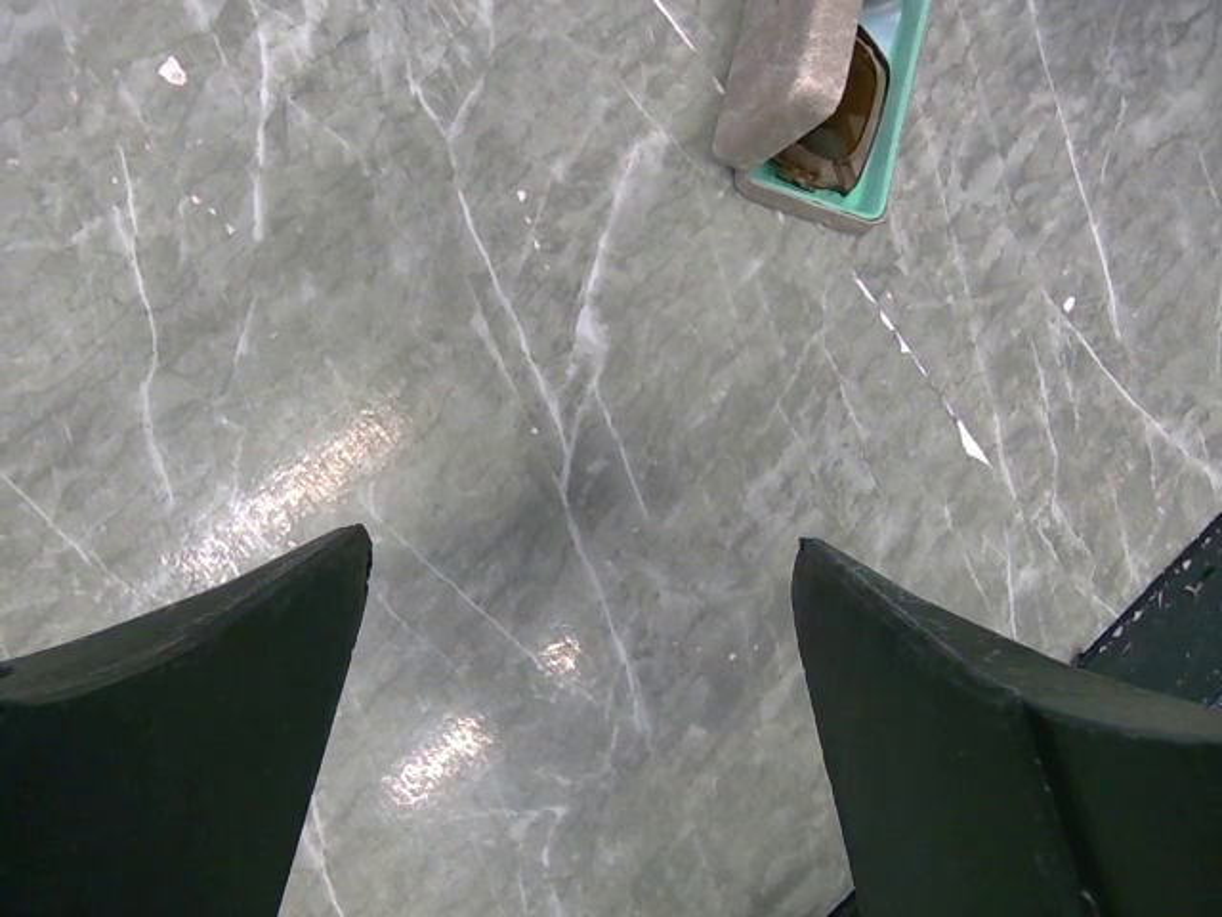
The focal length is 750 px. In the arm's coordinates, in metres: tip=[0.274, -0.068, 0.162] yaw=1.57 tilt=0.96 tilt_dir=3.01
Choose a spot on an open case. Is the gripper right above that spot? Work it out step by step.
Open case: at (785, 65)
Where the gripper would land: (522, 531)
Gap right in the image ≈ 0.079 m
Gap up in the image ≈ 0.158 m
Image right, in the arm's axes = (cos(yaw), sin(yaw)) = (cos(1.57), sin(1.57)) = (0.001, 1.000)
Image up, in the arm's axes = (-sin(yaw), cos(yaw)) = (-1.000, 0.001)
Move = gap right × image right + gap up × image up = 0.079 × (0.001, 1.000) + 0.158 × (-1.000, 0.001) = (-0.158, 0.079) m
New position = tip + move = (0.274, -0.068) + (-0.158, 0.079) = (0.116, 0.011) m
Length of the move = √((-0.158)² + 0.079²) = 0.177 m
Lined up (within 0.02 m)? 0.177 ≥ 0.02, so no
